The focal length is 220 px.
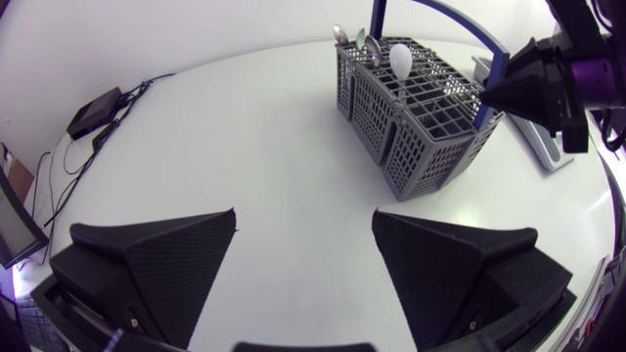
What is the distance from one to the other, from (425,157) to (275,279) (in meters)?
0.20

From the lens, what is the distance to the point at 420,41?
574 millimetres

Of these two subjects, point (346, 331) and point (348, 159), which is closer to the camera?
point (346, 331)

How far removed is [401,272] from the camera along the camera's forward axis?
0.07m

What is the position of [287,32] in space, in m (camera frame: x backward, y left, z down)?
(-0.549, 0.047, -0.355)

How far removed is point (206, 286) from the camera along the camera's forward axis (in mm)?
74

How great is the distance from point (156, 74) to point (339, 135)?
597 millimetres

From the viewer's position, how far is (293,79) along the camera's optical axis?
45.2cm

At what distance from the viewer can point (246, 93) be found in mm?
436

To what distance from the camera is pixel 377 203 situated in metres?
0.27

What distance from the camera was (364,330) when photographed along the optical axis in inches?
6.90

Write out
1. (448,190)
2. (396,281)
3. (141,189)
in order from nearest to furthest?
(396,281), (448,190), (141,189)

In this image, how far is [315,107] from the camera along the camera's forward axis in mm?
389

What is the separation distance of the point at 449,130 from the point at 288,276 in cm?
22.8

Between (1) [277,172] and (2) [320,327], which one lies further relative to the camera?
(1) [277,172]

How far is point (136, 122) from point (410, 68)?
0.58m

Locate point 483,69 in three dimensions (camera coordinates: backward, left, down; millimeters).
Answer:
(-390, -457, -227)

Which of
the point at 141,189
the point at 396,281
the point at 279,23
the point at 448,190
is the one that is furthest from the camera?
the point at 279,23

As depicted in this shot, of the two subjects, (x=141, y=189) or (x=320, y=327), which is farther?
(x=141, y=189)

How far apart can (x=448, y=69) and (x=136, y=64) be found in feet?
2.54

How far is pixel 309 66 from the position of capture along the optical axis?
1.582 feet

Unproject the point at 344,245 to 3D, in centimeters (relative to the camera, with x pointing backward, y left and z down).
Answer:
(-23.8, -4.7, 9.9)

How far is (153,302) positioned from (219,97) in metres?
0.46
